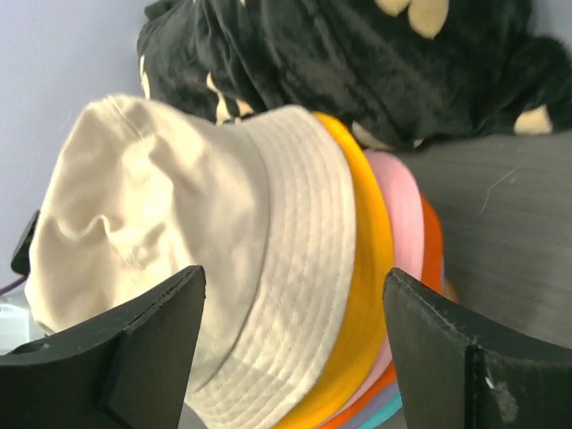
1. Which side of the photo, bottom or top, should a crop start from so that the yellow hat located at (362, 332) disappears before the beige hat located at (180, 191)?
bottom
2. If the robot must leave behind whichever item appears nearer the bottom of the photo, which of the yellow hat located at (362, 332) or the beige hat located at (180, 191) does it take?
the beige hat
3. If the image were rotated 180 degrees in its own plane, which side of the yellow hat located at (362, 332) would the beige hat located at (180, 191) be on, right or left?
right
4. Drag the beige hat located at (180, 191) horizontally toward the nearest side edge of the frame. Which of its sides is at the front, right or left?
left
